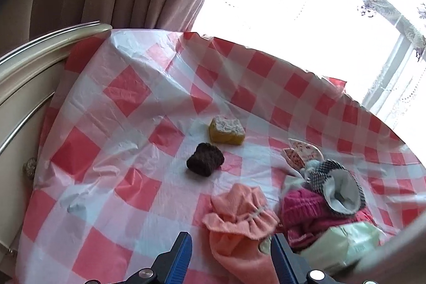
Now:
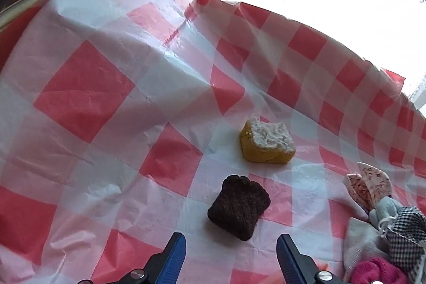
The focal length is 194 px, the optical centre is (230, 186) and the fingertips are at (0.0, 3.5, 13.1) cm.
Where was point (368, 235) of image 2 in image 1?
[295, 180]
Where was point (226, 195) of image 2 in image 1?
[197, 152]
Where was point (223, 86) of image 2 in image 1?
[198, 96]
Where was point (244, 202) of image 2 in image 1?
[207, 154]
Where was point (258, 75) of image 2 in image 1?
[224, 90]
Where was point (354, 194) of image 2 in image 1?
[291, 162]
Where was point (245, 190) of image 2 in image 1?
[208, 149]
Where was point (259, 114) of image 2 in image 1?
[223, 116]
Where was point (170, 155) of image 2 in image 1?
[166, 133]
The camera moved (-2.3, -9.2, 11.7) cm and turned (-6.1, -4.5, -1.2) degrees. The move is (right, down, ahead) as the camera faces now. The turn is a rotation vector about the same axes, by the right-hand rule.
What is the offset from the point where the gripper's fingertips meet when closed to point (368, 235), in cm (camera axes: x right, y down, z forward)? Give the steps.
Match in image 1: (295, 180)
Lens distortion: too large to triangulate
Depth by eye ≈ 17.1 cm
Right of the camera ≈ 15.4 cm
Down from the camera ≈ 5.4 cm
Offset = (right, down, depth) − fingertips = (15.4, 5.4, 17.1) − (0.0, 3.5, 13.1) = (15.4, 1.9, 4.0) cm
Between the fingers? no
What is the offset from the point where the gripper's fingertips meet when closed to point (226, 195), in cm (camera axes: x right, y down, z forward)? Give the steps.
Match in image 1: (197, 152)
Lens distortion: small
Without the rotation = (197, 152) rotated by (6.1, 4.5, 1.2) degrees = (213, 130)
Shift in y = 130 − 195 = -65 px
Pixels from centre = 130 − 186 = -56 px
Depth = (focal length × move down − pixels from centre × move ahead) ÷ shift = (194 × (-9.2) − (-56) × 11.7) ÷ (-65) = (-1784.8 − (-655.2)) ÷ (-65) = -1129.6 ÷ (-65) = 17.4 cm
Right of the camera = (x − centre x) × depth ÷ focal length = (226 − 230) × 17.4 ÷ 194 = -0.4 cm
Down from the camera = (y − centre y) × depth ÷ focal length = (195 − 186) × 17.4 ÷ 194 = 0.8 cm
Offset = (right, down, depth) − fingertips = (-0.4, 0.8, 17.4) − (0.0, 3.5, 13.1) = (-0.4, -2.7, 4.3) cm
Between the fingers? no
